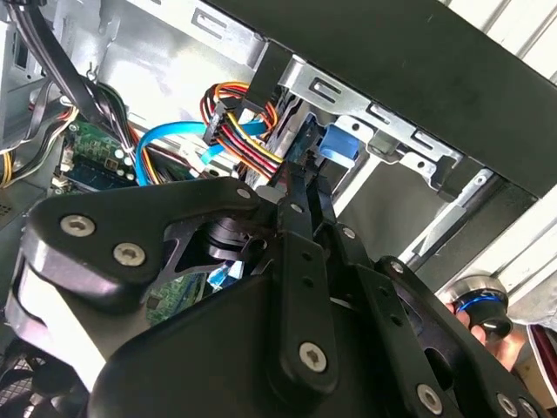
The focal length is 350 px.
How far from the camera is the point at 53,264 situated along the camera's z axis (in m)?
0.064

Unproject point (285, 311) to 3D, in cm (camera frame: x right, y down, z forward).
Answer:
(0.2, 2.1, 7.0)

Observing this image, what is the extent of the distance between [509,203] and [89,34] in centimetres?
25.4

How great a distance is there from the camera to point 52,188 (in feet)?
1.106

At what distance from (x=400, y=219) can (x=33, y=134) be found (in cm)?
25.0

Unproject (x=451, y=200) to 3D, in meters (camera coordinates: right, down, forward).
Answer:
(0.077, -0.003, 0.151)

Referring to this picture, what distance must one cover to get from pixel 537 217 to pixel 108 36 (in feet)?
1.389

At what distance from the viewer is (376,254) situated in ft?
0.781

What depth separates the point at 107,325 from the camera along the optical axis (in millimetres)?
64

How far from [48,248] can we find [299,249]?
0.185ft

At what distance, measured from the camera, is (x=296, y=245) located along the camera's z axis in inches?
3.68

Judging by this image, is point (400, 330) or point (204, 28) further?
point (204, 28)

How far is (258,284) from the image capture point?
83 mm

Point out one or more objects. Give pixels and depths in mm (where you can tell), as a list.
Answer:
- flat light-blue cable (171,128)
- low silver cage (393,124): 134 mm

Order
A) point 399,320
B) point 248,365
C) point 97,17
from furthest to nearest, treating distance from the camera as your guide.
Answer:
point 97,17, point 399,320, point 248,365

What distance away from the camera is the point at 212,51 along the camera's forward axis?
0.278m

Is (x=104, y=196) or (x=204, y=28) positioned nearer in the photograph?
(x=104, y=196)

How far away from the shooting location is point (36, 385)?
1.065 feet
